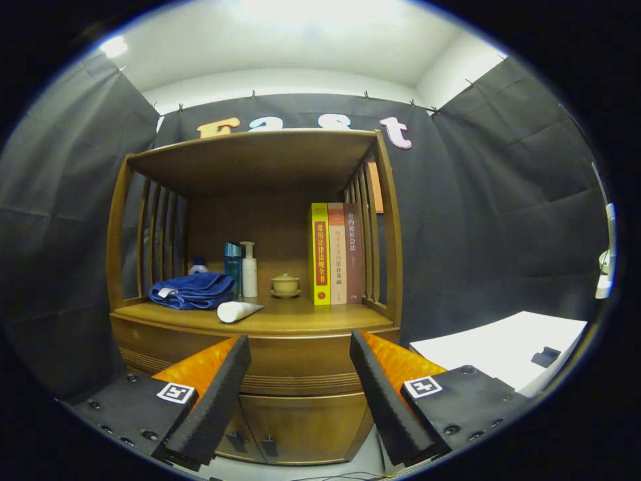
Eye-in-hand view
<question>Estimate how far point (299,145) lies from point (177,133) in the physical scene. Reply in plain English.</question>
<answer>roughly 107.8 centimetres</answer>
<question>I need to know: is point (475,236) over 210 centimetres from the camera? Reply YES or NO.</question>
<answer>NO</answer>
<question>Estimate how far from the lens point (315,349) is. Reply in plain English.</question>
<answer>Around 31.1 centimetres.</answer>
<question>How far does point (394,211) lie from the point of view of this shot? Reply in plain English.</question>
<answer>Estimated at 34.9 centimetres.</answer>
